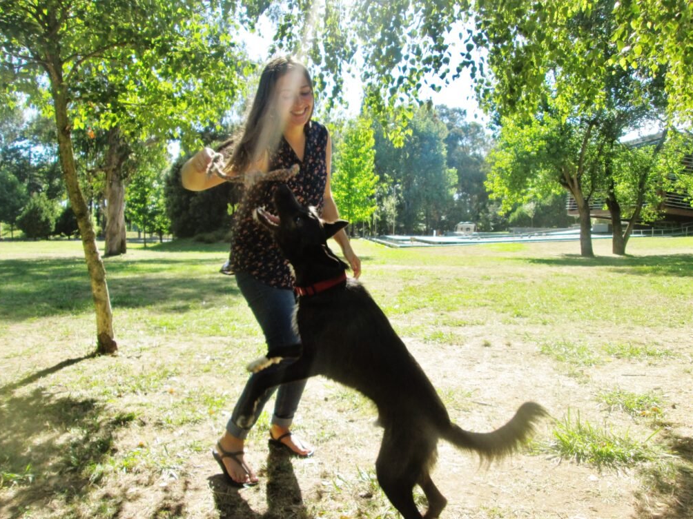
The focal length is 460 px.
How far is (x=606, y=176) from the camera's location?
2192cm

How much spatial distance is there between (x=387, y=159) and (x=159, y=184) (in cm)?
3038

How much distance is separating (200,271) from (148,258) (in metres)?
7.85

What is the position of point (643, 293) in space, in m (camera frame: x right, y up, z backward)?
(6.58, -0.76, -10.17)

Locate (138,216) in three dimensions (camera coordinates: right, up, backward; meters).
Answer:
(-18.32, 3.76, -40.50)

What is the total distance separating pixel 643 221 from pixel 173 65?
28.1 m

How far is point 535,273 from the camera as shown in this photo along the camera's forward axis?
48.2 feet

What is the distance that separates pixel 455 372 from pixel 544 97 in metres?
3.22

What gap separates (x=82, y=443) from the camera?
11.1 feet

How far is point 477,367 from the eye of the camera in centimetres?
526

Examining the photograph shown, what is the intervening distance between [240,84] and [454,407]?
5.09 metres

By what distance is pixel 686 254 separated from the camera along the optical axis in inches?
870

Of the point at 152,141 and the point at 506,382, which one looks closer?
the point at 506,382

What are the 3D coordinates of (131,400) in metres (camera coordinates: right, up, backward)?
(-1.98, -1.30, -4.24)

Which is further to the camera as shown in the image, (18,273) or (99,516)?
(18,273)

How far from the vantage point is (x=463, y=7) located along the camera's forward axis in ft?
14.8

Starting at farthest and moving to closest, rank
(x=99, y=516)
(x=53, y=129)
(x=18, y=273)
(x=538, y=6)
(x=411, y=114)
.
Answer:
(x=53, y=129) > (x=18, y=273) > (x=411, y=114) > (x=538, y=6) > (x=99, y=516)

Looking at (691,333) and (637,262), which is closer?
(691,333)

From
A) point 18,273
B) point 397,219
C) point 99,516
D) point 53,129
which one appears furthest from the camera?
point 397,219

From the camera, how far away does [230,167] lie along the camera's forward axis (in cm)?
278

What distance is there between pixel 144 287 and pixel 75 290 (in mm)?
1483

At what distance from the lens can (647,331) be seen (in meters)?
6.83

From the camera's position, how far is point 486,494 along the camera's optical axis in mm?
2858
